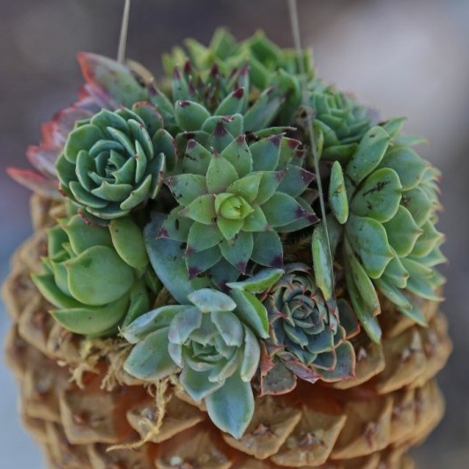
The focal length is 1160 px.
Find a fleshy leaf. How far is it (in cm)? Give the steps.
Location: (169, 263)
Endpoints: (147, 224), (187, 302)
Span in pixels = √((187 − 147)² + (302 − 224)²) = 88 px
Physical span ≈ 2.4 cm
Distance = focal length × physical span ÷ span in pixels = 1160 × 2.4 ÷ 88 = 31.6 cm
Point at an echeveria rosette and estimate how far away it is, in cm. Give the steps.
Location: (387, 225)
Endpoints: (378, 339), (382, 126)
Span in pixels = √((382 − 378)² + (339 − 126)²) = 213 px
Physical span ≈ 5.7 cm
Distance = focal length × physical span ÷ span in pixels = 1160 × 5.7 ÷ 213 = 31.0 cm
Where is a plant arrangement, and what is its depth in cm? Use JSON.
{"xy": [229, 316], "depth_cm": 29.9}
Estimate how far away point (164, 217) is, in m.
0.32
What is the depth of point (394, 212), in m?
0.30
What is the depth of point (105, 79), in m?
0.33
